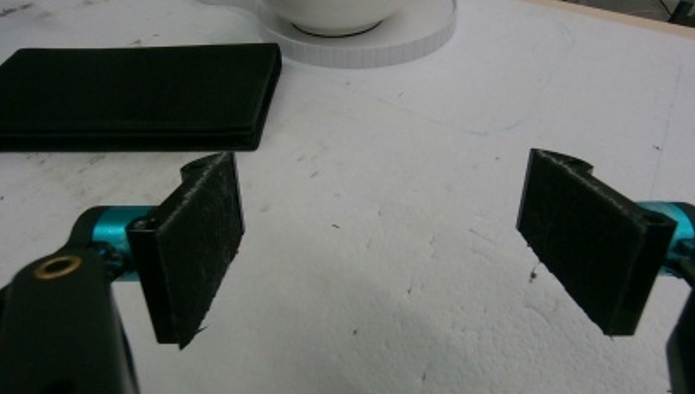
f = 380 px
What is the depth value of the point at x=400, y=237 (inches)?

6.8 inches

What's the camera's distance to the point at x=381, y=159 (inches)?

8.1 inches

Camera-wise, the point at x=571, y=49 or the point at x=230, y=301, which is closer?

The point at x=230, y=301

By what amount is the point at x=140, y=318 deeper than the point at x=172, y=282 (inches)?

3.0 inches

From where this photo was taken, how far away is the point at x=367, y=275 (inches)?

6.3 inches

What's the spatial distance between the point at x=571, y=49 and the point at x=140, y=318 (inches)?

12.7 inches

